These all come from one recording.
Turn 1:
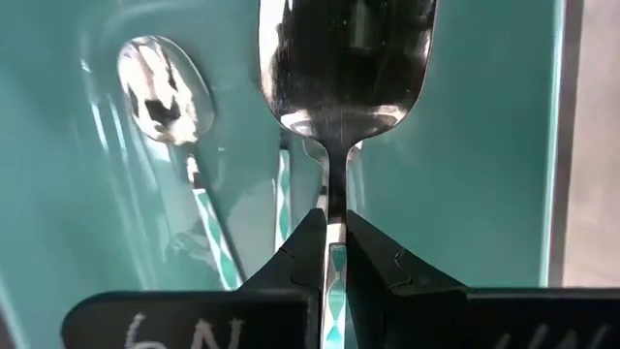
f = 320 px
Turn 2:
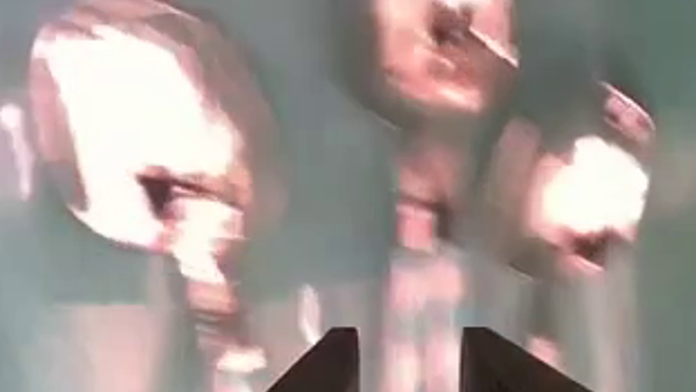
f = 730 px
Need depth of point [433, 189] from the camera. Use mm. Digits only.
179
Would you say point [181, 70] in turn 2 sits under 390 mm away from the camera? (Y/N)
Y
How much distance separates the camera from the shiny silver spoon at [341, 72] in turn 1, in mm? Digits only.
98
